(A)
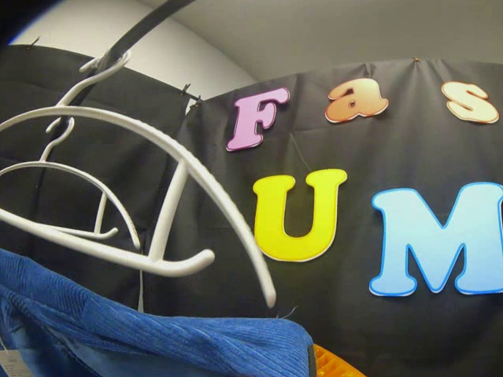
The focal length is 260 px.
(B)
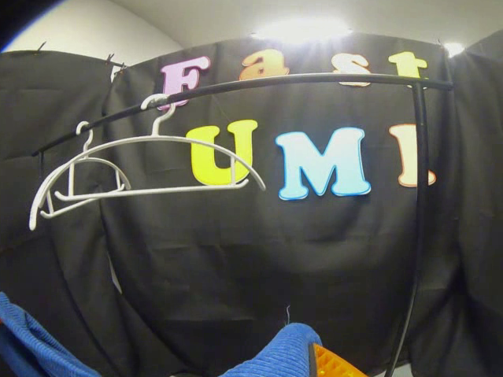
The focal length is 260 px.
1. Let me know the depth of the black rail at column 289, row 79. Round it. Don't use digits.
Fourteen inches.
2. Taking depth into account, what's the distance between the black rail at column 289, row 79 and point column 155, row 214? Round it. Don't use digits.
Thirty-seven inches.
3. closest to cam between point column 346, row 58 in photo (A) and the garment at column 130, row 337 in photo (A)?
The garment at column 130, row 337 in photo (A).
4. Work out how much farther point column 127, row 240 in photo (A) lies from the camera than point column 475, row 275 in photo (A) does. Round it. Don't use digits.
Twenty-four inches.
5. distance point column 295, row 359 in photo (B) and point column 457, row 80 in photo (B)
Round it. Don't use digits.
Fifty-two inches.
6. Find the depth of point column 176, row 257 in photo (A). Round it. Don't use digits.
Thirty-five inches.
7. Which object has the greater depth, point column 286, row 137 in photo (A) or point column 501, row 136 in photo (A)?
Point column 286, row 137 in photo (A).
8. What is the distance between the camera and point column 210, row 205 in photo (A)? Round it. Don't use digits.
Thirty-eight inches.
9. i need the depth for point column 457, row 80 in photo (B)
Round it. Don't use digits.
Thirty-one inches.
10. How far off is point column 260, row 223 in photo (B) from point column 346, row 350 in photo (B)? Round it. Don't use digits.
Thirty-three inches.
